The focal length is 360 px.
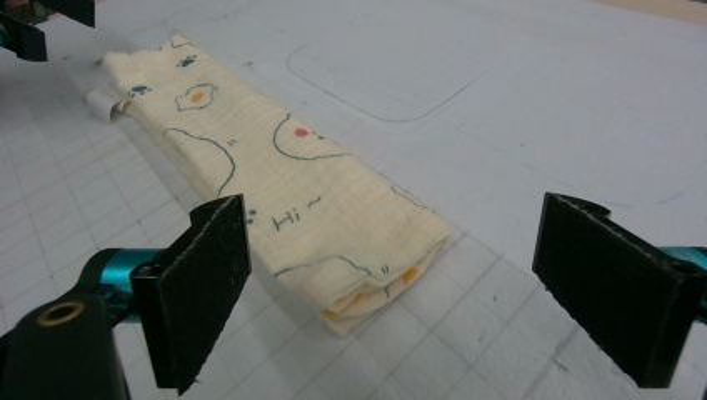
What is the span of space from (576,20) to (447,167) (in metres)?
0.198

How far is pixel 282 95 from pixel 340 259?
0.169 meters

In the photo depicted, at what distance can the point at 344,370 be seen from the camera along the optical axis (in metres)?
0.141

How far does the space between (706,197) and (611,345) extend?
154mm

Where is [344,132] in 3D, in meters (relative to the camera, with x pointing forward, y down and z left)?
(0.234, -0.043, 0.006)

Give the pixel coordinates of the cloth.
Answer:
(284,184)

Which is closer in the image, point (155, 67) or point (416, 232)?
point (416, 232)

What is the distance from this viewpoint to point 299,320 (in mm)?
157

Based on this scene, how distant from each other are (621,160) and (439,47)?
15.7 centimetres

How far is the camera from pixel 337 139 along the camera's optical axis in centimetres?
23.1

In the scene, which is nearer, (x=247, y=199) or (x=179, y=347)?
(x=179, y=347)

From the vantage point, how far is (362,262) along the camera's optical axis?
14.3 centimetres

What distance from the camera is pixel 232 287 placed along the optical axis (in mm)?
90

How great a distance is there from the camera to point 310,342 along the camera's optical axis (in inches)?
5.91

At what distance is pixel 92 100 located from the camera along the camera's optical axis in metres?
0.277

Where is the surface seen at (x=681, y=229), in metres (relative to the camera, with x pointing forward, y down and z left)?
(0.163, 0.013, -0.148)

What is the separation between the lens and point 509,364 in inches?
5.35

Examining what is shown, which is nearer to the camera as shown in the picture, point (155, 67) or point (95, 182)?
point (95, 182)
